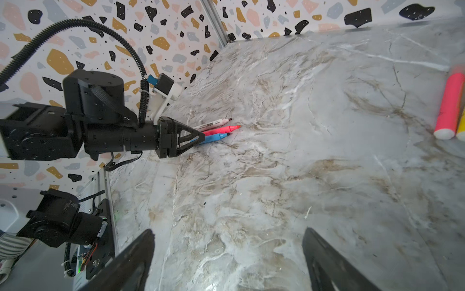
**Find the left/right offset of the pink-red plastic pen relative to the tips of the gripper.**
left 0.005 m

**Along the approach direction, how far is the pink-red plastic pen past the fingertips?**
0.304 m

